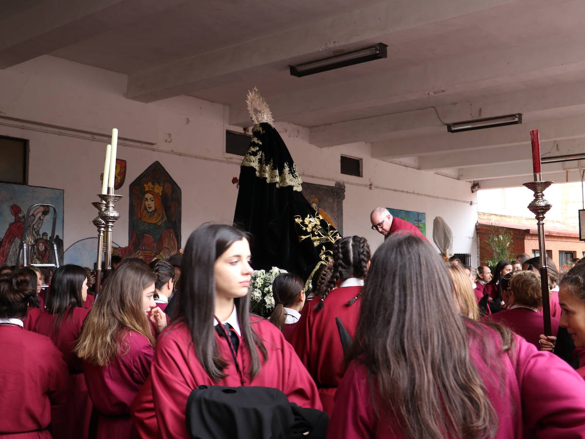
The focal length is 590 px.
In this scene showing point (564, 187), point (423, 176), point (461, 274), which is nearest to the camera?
point (461, 274)

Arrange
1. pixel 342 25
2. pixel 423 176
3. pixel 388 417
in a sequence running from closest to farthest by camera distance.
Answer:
pixel 388 417 → pixel 342 25 → pixel 423 176

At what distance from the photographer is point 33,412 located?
2860mm

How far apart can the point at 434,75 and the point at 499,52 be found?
3.25 feet

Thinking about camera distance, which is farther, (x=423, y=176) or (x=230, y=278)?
(x=423, y=176)

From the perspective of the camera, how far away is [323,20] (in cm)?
725

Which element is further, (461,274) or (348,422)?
(461,274)

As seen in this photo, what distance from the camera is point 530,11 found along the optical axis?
23.4 ft

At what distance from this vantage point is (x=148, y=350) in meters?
2.81

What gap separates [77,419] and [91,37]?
5.50 metres

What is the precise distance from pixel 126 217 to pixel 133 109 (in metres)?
1.72

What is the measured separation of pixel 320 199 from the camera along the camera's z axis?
12798 mm

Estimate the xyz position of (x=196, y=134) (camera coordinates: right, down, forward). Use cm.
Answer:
(-171, -152, 1052)

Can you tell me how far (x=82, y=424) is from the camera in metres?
3.77

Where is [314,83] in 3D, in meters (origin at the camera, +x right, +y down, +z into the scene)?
(0.37, -2.27, 9.81)

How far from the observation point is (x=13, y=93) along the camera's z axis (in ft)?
26.6

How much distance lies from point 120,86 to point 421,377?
8.92 m

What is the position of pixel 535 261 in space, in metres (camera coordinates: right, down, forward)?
(2.06, 0.36, 4.96)

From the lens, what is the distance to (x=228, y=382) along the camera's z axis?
181 centimetres

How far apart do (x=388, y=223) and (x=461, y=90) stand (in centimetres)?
536

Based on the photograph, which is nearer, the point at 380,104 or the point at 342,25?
the point at 342,25

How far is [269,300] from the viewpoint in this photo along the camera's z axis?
13.2 feet

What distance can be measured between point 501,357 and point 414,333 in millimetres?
196
